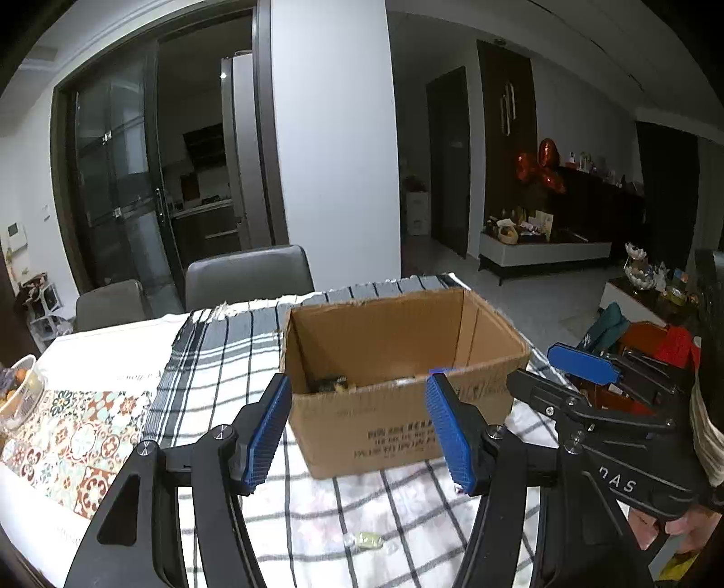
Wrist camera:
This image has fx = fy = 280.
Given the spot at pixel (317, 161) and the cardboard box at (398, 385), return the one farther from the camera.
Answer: The spot at pixel (317, 161) is further.
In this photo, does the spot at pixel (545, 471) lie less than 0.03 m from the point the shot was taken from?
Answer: No.
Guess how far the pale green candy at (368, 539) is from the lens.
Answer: Somewhere near 0.21 m.
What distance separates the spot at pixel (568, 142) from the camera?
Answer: That's 1.97 m.
